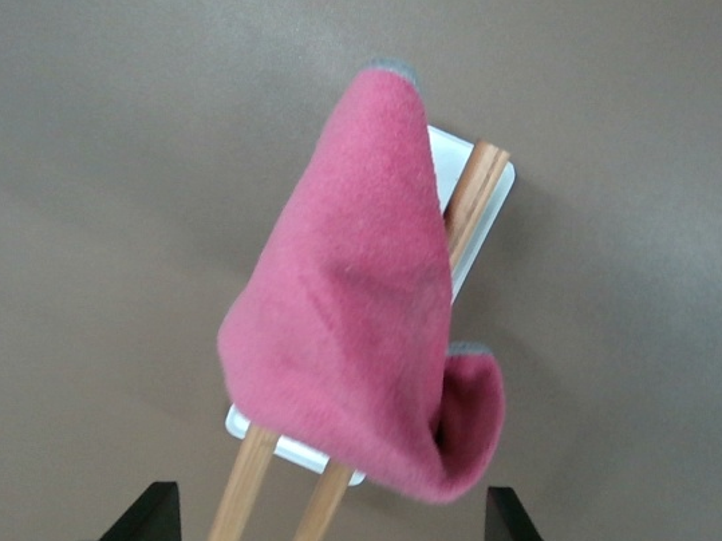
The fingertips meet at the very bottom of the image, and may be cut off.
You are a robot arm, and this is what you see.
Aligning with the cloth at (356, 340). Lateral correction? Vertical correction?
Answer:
0.007 m to the right; 0.053 m up
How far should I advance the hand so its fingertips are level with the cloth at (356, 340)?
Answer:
Around 0.019 m
